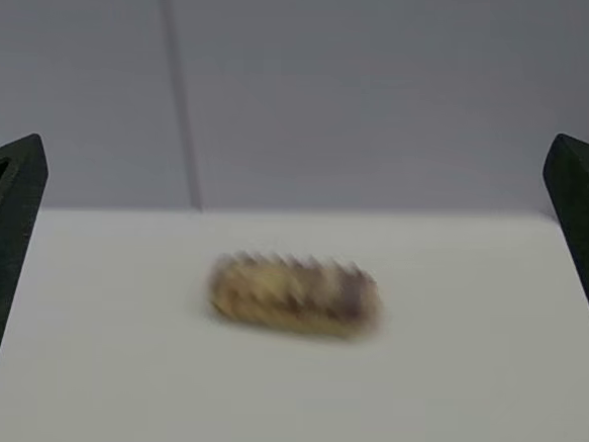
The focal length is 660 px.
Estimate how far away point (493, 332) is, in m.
0.56
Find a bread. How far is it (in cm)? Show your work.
Position in the image: (294, 295)
Opposite edges: (209, 285), (379, 303)
Span in pixels = sqrt((379 - 209)^2 + (303 - 285)^2) = 171 px
Real span ≈ 15.0 cm
Depth = focal length * real span / span in pixels = 660 * 15.0 / 171 = 57.9 cm
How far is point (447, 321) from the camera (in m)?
0.57
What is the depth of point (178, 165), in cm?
71.8
